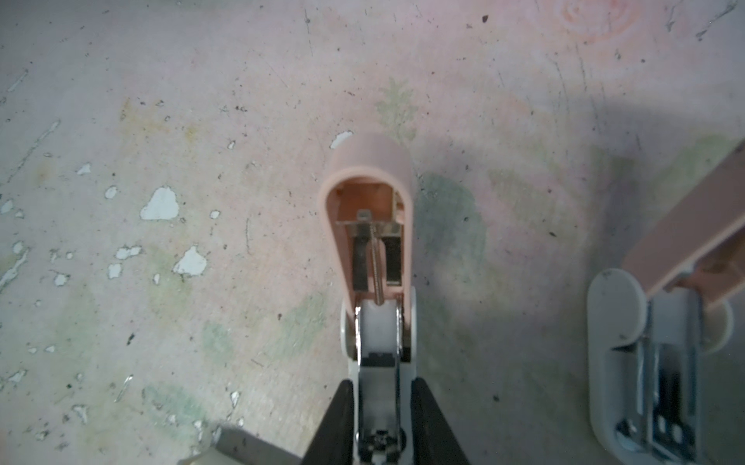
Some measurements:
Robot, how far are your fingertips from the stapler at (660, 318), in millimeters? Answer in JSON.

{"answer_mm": 101}

